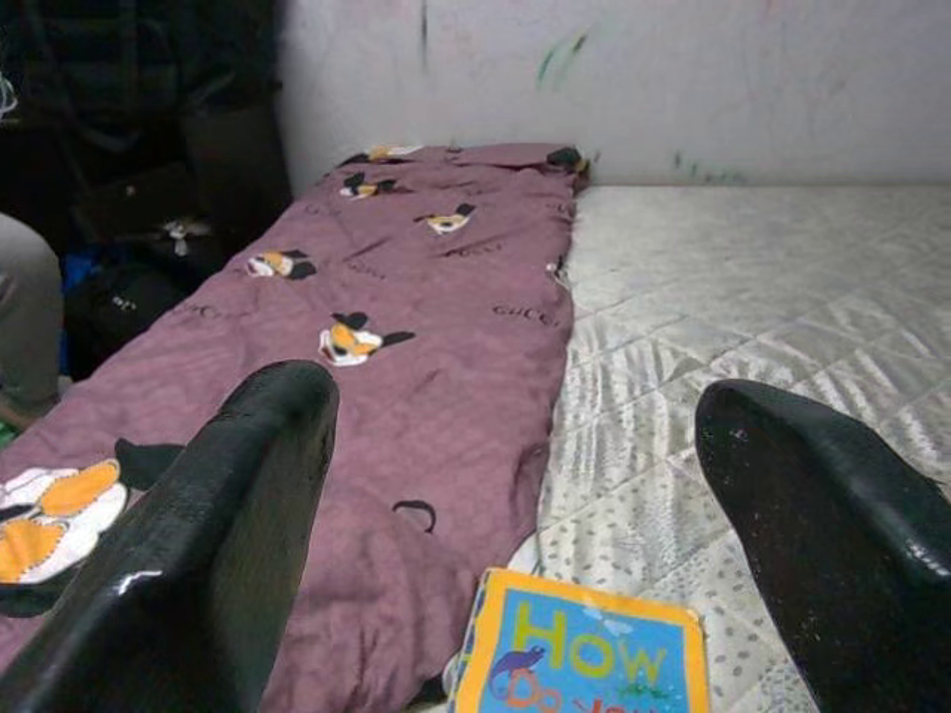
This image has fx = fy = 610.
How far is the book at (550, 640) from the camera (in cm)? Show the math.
Real size ≈ 17.1 cm
Opposite edges: (467, 640), (703, 640)
Size in pixels = 703 - 467 = 236 px
Distance from the camera = focal length × real size / size in pixels = 610 × 17.1 / 236 = 44.2 cm
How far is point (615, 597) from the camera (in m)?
0.470
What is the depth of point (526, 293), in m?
0.894
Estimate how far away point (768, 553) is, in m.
0.082
